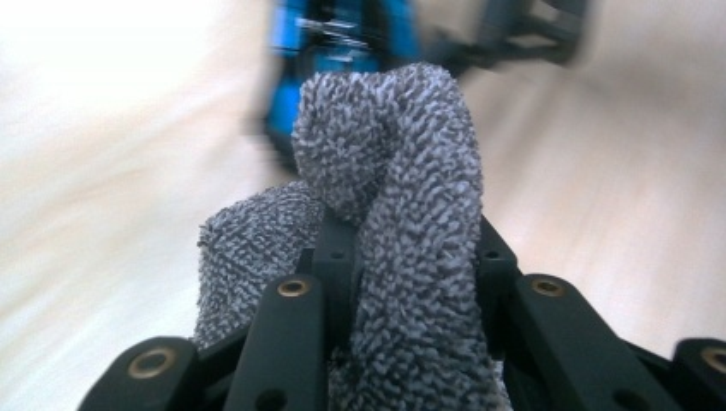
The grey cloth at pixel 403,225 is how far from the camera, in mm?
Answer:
About 72 millimeters
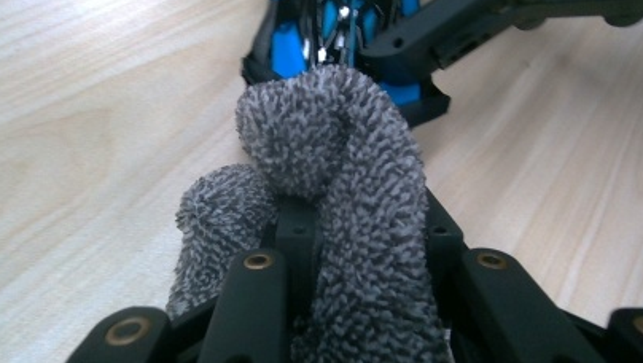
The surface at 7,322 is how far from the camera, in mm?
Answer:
About 92 millimeters
